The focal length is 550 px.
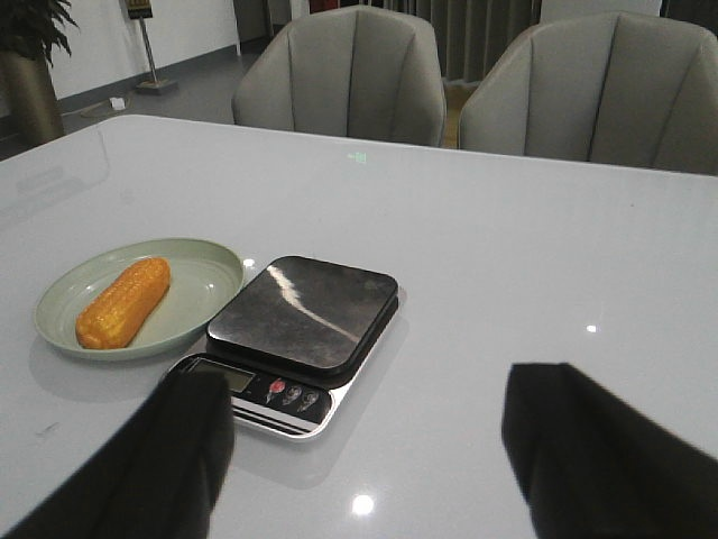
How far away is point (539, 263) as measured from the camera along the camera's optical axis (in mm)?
611

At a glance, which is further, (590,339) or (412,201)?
(412,201)

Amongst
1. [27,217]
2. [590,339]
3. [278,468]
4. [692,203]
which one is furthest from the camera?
[27,217]

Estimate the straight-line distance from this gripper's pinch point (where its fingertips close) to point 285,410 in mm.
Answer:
307

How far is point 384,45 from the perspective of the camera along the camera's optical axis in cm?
120.9

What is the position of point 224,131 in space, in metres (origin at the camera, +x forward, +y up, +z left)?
(1.056, 0.237, 0.249)

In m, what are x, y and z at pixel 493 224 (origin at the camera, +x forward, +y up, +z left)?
(0.695, 0.041, -0.173)

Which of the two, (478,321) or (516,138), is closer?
(478,321)

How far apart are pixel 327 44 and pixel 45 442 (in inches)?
41.64

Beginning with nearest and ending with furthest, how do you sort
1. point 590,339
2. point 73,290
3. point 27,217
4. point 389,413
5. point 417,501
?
point 417,501
point 389,413
point 590,339
point 73,290
point 27,217

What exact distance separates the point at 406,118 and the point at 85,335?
0.855 metres

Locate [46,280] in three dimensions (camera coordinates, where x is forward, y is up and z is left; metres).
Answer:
(0.626, -0.027, 0.347)

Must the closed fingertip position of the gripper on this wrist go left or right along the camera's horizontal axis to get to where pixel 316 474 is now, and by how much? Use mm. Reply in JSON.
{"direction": "left", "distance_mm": 30}

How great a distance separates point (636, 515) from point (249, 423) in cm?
35.3

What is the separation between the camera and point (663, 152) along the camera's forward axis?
1.010m

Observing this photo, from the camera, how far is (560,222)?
68.8 centimetres

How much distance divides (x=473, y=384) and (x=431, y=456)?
0.269 ft

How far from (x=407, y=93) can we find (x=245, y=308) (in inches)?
31.60

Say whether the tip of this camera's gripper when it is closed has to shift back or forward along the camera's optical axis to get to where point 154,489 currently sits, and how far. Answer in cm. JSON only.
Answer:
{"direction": "back", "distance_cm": 3.1}

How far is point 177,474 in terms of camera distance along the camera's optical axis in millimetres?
94

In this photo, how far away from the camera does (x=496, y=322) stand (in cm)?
52.4

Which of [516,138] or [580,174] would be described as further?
[516,138]

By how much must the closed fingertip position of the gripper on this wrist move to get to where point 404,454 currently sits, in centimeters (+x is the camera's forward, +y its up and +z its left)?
(28.2, -11.0, -3.2)

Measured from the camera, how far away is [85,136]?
106.7cm

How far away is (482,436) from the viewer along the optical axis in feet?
1.344

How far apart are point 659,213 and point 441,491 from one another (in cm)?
50.4

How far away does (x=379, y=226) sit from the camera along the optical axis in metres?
0.701
